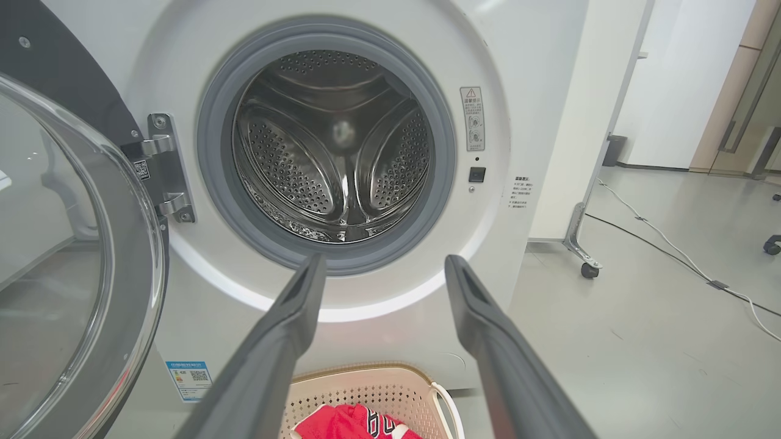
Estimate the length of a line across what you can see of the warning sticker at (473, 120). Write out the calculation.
Physical span ≈ 7.0 cm
Edge pixels: (470, 87), (477, 150)
Apparent span = √((477 - 470)² + (150 - 87)²) = 63 px
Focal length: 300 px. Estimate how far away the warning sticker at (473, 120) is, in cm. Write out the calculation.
Depth = focal length × physical span / apparent span = 300 × 7.0 / 63 = 33.3 cm
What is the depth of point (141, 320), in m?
0.24
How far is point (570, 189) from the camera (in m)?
1.02
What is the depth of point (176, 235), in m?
0.39
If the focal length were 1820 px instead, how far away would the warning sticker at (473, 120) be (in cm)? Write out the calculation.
Depth = focal length × physical span / apparent span = 1820 × 7.0 / 63 = 202.2 cm
